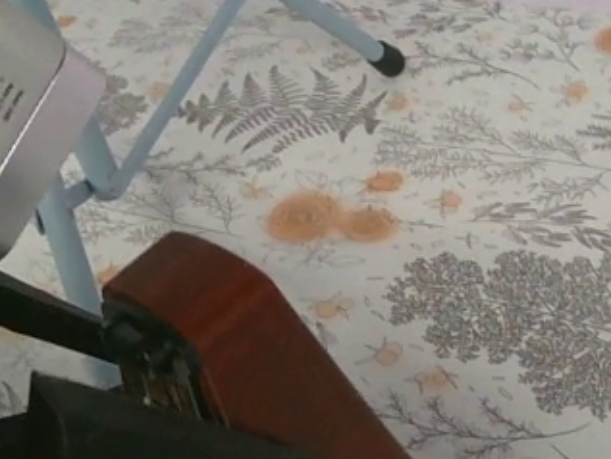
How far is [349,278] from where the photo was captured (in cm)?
46.2

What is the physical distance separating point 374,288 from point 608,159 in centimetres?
16.8

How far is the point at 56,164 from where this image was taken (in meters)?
0.16

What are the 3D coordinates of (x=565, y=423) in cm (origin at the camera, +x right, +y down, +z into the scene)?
(12.0, 8.9, 37.1)

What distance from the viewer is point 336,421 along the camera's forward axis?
0.21m

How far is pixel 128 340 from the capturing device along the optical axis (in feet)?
0.66

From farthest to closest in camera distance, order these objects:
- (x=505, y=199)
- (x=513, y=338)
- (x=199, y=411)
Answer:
1. (x=505, y=199)
2. (x=513, y=338)
3. (x=199, y=411)

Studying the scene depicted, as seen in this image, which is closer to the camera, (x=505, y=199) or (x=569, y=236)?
(x=569, y=236)

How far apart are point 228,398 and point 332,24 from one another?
0.39m

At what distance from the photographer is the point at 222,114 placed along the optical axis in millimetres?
599

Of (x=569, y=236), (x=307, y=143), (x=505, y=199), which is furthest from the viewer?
(x=307, y=143)

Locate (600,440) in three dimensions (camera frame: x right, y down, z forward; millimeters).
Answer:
(133, 95, 361)

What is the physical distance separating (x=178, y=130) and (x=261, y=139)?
0.07 meters

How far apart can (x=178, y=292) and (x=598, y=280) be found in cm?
30.0

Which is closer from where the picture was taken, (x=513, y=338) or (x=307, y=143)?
(x=513, y=338)

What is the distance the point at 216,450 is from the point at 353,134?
0.41 m

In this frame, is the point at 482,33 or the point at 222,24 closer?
the point at 222,24

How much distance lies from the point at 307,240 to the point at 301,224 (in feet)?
0.05

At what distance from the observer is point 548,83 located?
0.56 meters

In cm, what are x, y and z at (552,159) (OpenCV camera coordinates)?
(15.0, -4.2, 50.8)

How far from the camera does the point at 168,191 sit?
54.6cm

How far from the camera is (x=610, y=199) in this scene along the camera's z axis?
47.4 centimetres

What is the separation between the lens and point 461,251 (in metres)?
0.46
